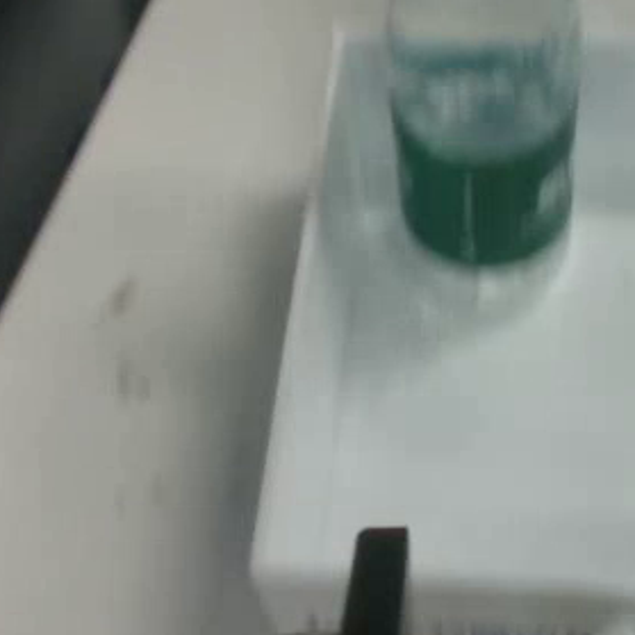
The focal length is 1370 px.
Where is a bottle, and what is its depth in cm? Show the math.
Location: (481, 14)
Edges: (388, 31), (576, 31)
Apparent span = 576 - 388 = 188 px
Real span ≈ 5.6 cm
Depth = focal length × real span / apparent span = 1370 × 5.6 / 188 = 40.8 cm
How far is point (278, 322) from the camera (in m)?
0.509
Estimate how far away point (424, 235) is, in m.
0.466
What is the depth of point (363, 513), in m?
0.464
